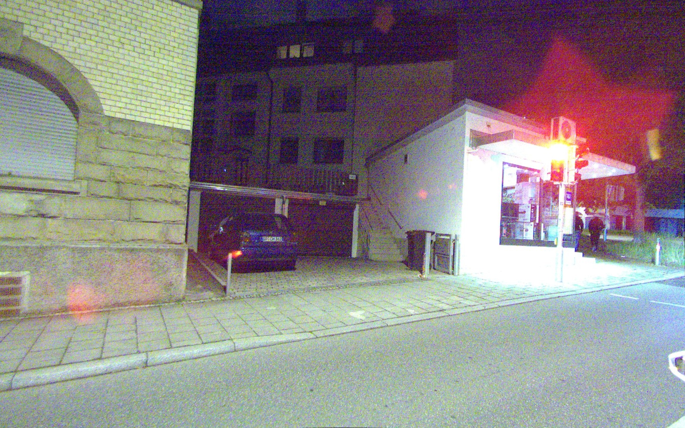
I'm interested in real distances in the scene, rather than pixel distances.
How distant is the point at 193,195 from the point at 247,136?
8200 mm

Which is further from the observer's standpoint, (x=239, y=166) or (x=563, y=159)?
(x=239, y=166)

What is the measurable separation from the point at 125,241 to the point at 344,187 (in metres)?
9.34

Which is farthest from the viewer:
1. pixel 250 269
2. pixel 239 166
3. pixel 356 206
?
pixel 356 206

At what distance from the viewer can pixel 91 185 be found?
5.00 m

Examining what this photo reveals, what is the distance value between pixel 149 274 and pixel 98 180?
1.50 m

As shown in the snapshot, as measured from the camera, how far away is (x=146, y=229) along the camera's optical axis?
5.38 metres

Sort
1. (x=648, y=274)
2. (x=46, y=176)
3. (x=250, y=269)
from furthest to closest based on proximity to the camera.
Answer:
(x=648, y=274)
(x=250, y=269)
(x=46, y=176)

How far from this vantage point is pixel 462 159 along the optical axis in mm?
9002

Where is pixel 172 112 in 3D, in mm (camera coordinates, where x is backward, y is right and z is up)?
(-5566, -2735, 1578)

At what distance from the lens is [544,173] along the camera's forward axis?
9.24 metres

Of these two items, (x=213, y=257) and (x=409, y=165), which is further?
(x=409, y=165)

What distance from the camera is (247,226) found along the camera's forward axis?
8.01m

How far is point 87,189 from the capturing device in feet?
16.3

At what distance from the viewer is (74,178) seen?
493 cm

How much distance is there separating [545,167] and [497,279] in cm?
340

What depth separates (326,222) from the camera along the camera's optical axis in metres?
13.5

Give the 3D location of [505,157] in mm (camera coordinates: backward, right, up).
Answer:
(-9808, 4477, 1574)

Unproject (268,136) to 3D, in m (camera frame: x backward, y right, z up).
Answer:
(-19.30, -4.23, 4.24)

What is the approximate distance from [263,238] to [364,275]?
2.45m

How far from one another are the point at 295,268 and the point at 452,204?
172 inches

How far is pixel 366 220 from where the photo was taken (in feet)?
48.6

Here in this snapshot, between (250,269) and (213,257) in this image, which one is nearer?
(250,269)
